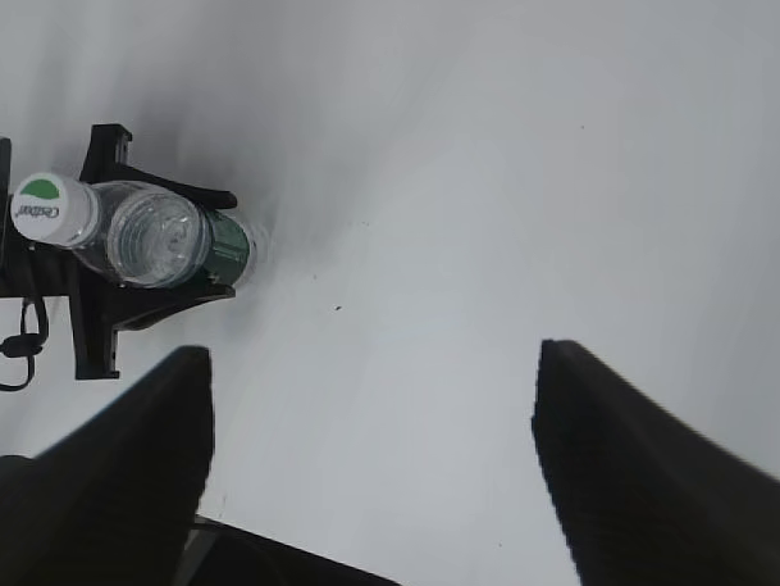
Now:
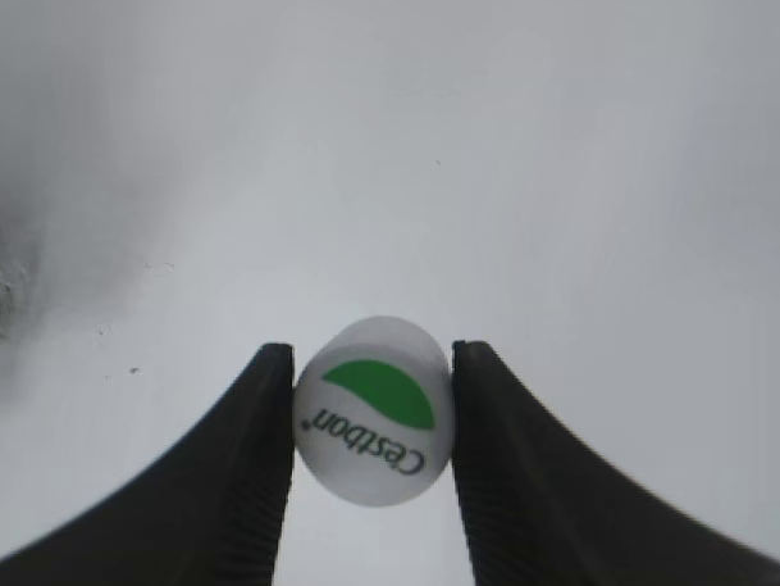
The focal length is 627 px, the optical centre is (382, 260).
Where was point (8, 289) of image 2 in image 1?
[254, 244]
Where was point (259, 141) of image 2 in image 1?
[432, 124]
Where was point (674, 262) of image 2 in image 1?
out of view
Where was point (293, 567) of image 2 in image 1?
[462, 484]
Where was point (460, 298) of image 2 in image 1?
[607, 244]
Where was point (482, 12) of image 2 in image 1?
[617, 2]
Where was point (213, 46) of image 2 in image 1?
[399, 57]
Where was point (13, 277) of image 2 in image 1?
[257, 235]
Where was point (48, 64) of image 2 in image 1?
[286, 84]
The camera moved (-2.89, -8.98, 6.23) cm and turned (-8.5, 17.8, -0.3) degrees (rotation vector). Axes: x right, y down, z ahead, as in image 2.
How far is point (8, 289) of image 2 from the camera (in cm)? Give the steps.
In image 1: (254, 244)
Lens distortion: small
Corrected for the turn = (254, 244) rotated by (8.5, -17.8, 0.3) degrees = (25, 140)
Parallax in y = 140 − 289 = -149 px
Pixels from centre = 140 − 260 = -120 px
Depth = (focal length × move down − pixels from centre × move ahead) ÷ parallax = (627 × (-8.98) − (-120) × 6.23) ÷ (-149) = (-5630.46 − (-747.6)) ÷ (-149) = -4882.86 ÷ (-149) = 32.8 cm
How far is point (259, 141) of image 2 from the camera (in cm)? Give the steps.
In image 1: (432, 124)
Lens distortion: small
Corrected for the turn = (432, 124) rotated by (8.5, -17.8, 0.3) degrees = (233, 17)
Parallax in y = 17 − 141 = -124 px
Pixels from centre = 17 − 260 = -243 px
Depth = (focal length × move down − pixels from centre × move ahead) ÷ parallax = (627 × (-8.98) − (-243) × 6.23) ÷ (-124) = (-5630.46 − (-1513.89)) ÷ (-124) = -4116.57 ÷ (-124) = 33.2 cm
